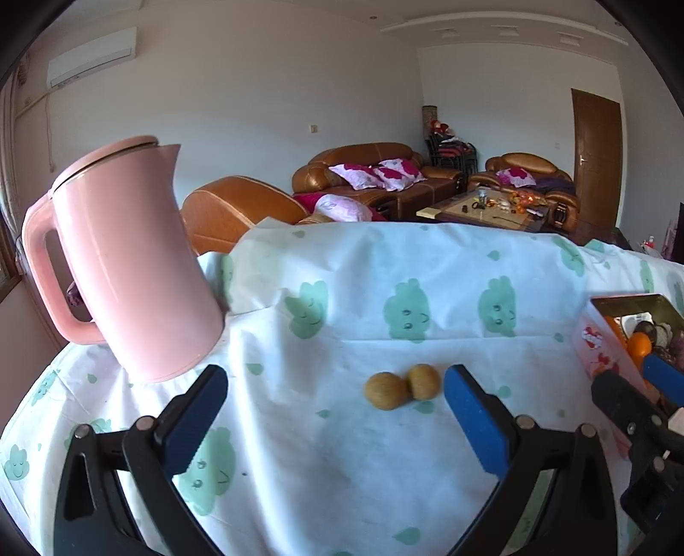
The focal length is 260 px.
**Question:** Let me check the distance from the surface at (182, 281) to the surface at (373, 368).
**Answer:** About 0.184 m apart.

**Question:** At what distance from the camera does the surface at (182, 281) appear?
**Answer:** I'd estimate 0.211 m.

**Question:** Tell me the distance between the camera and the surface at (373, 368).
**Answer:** Roughly 0.199 m from the viewpoint.

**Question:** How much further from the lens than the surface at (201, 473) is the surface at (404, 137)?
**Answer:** Looks like 3.224 m.

